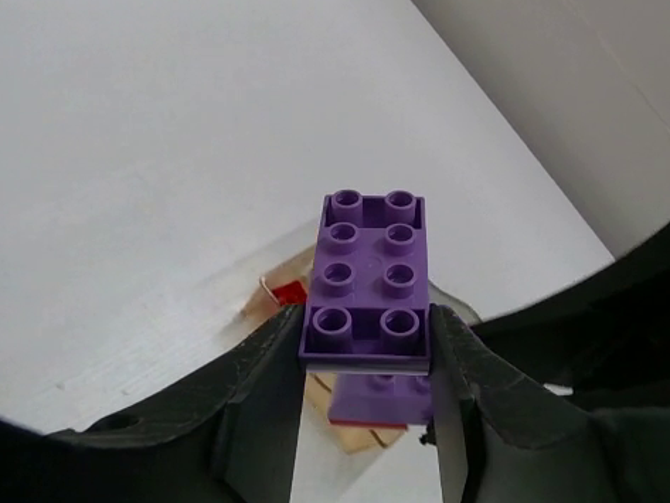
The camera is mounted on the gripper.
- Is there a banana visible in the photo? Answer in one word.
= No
- Tell me the distance from the viewpoint to the flat purple eight-stud lego brick at x=364, y=279. In cm, please. Just the number.
= 15.0
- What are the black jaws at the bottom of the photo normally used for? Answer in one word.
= Gripping
- What's the spatial distance between the surface at x=487, y=281 and the surface at x=485, y=312? In cm, please. Just the number.
= 4.1
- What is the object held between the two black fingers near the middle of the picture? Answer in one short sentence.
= It is a purple toy building brick with studs.
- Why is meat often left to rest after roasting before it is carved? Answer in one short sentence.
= Resting helps the meat keep its juices when it is cut.
- Does the camera see the white table at x=114, y=165 from a shorter distance than the surface at x=642, y=99? Write 1 for yes and 0 for no.
= 1
